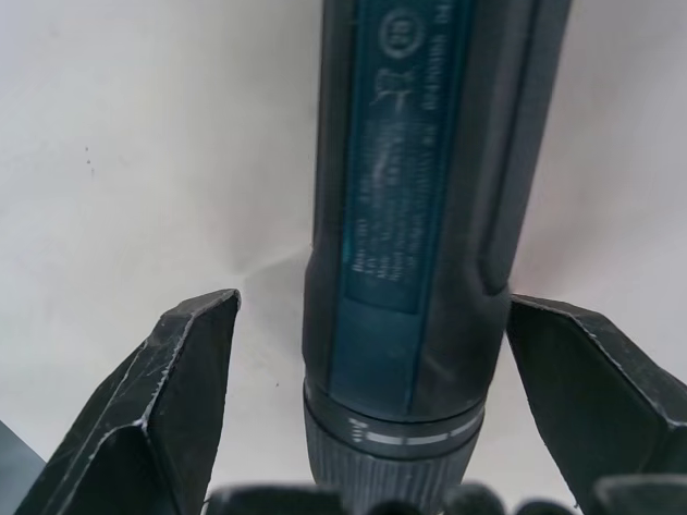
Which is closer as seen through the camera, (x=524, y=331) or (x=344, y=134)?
(x=344, y=134)

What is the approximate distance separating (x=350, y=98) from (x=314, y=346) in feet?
0.15

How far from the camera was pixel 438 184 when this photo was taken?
6.2cm

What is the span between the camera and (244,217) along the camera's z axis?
0.323 ft

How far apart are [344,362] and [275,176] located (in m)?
0.04

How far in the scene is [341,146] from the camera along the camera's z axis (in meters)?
0.07

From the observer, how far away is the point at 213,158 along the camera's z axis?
9.2 cm

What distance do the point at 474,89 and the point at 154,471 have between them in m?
0.07

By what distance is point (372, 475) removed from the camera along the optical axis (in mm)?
85

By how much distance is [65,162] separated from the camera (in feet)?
0.33

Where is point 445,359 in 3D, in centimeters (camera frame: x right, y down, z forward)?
(1.8, 1.8, 7.4)

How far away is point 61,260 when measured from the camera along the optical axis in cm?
11.2

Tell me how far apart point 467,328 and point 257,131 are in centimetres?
5.7

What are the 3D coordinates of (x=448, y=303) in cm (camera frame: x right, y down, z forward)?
(1.7, 0.7, 6.9)

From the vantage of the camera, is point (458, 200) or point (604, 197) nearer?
point (458, 200)

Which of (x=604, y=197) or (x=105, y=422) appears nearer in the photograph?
(x=105, y=422)

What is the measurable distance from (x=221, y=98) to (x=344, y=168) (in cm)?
3.7

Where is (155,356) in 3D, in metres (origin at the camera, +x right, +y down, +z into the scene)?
(-0.030, 0.016, 0.067)

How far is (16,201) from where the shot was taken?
0.344ft

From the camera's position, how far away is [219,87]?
8.5cm

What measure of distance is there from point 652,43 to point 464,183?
4.4 centimetres
